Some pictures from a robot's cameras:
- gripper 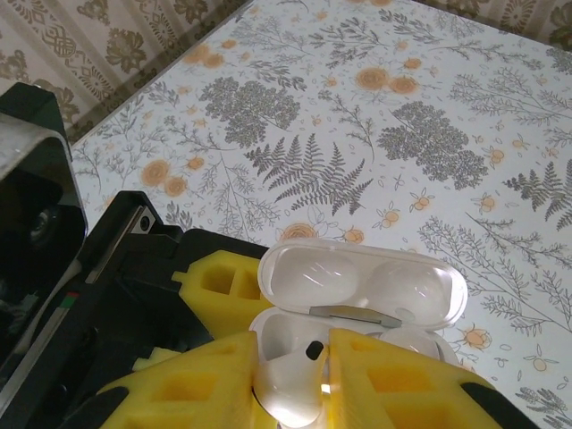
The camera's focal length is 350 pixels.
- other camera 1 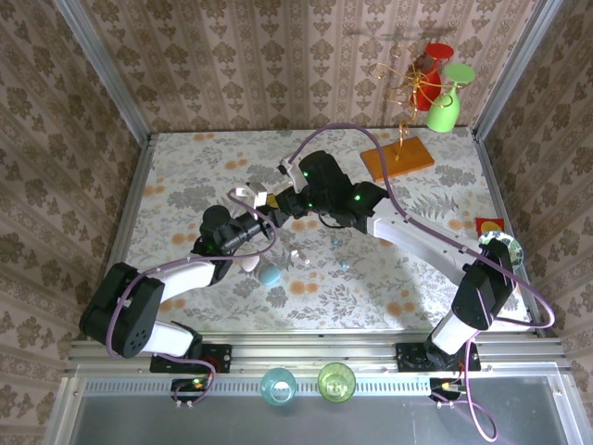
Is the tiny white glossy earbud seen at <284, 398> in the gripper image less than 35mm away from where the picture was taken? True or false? false
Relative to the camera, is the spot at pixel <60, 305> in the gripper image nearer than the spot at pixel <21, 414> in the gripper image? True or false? false
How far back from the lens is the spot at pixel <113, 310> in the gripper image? 109mm
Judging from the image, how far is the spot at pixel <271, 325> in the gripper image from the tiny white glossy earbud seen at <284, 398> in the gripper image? 25mm
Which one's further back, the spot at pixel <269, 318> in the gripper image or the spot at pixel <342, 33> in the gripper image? the spot at pixel <342, 33> in the gripper image
